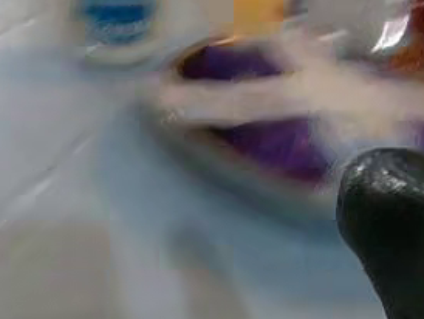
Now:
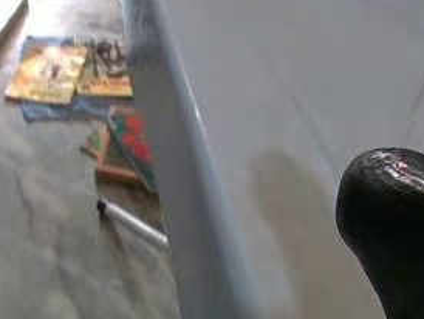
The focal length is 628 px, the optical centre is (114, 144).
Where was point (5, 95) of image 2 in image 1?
out of view
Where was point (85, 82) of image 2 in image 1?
out of view
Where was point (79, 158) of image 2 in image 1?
out of view
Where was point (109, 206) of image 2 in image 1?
out of view
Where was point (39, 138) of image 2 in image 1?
out of view
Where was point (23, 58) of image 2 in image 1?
out of view
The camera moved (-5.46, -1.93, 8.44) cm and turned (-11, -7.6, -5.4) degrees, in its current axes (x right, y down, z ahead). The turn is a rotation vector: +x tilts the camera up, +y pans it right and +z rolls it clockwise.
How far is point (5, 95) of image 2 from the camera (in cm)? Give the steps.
Same point in image 1: out of view, so can't triangulate
Estimated depth ≈ 127.7 cm
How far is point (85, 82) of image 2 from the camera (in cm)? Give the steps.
Same point in image 1: out of view, so can't triangulate
Estimated depth ≈ 133.3 cm
